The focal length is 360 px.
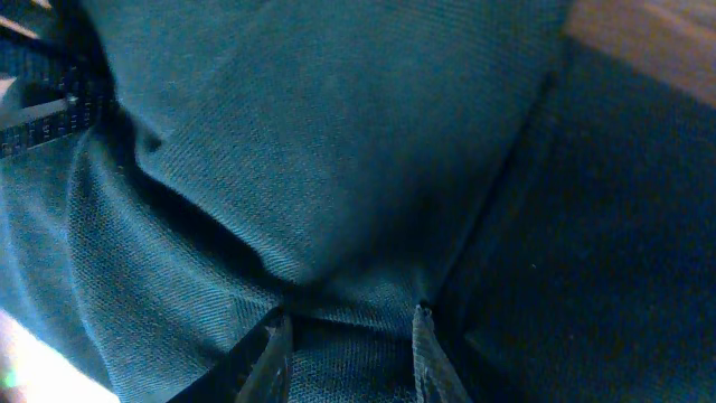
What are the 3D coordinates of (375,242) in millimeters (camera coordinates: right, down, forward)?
(6, 12, 107)

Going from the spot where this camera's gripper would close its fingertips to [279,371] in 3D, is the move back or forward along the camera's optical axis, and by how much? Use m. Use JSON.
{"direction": "back", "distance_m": 0.018}

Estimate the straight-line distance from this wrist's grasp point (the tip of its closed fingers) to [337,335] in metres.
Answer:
0.02

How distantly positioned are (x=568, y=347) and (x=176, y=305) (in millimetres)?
121

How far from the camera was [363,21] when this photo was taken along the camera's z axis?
4.09 inches

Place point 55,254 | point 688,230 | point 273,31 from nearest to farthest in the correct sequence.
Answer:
1. point 688,230
2. point 273,31
3. point 55,254

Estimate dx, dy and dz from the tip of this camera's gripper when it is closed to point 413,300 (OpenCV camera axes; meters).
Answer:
(0.017, -0.006, 0.010)

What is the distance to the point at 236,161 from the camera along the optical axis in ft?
0.37

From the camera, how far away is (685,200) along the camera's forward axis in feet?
0.29

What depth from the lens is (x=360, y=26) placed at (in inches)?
4.12

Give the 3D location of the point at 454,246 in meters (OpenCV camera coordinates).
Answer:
(0.029, 0.013, 0.104)

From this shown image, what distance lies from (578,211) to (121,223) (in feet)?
0.48

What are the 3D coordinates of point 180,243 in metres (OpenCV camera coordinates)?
(-0.057, 0.014, 0.118)

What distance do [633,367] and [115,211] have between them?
0.542 ft

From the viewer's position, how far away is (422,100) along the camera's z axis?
10.1cm

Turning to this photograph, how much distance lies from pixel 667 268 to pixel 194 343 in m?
0.14

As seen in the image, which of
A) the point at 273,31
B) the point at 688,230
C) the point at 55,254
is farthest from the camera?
the point at 55,254

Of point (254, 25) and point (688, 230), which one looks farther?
point (254, 25)

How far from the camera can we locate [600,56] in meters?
0.09

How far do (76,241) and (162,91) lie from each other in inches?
2.44

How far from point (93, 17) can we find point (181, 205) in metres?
0.09

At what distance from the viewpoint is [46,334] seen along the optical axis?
0.478 feet

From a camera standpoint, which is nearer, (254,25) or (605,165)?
(605,165)

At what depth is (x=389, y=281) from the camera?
4.19 inches

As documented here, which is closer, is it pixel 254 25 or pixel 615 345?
pixel 615 345

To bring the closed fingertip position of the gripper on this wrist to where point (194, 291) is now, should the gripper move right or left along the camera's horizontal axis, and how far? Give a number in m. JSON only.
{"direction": "left", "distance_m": 0.053}

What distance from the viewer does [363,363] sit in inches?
4.17
